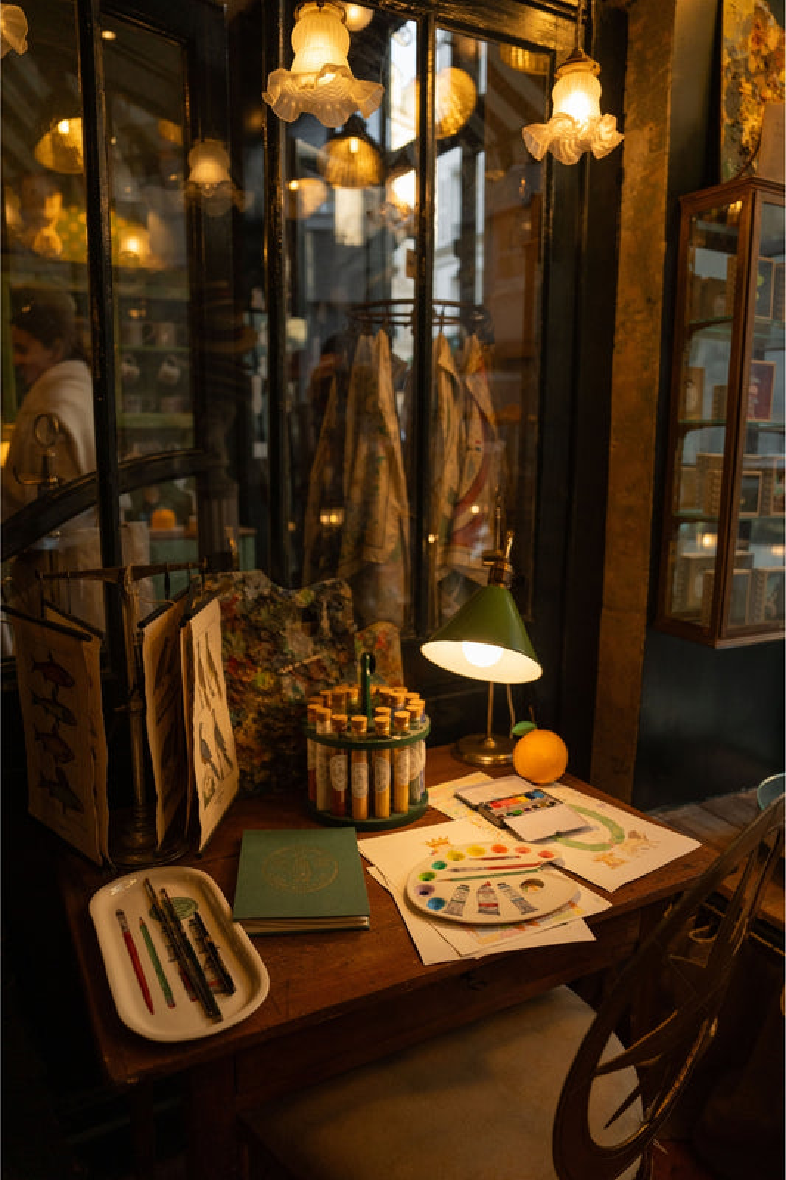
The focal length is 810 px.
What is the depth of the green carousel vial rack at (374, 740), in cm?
152.1
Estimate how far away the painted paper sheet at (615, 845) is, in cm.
148.1
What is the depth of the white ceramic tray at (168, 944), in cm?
113.5
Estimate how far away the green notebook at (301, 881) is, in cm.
130.2
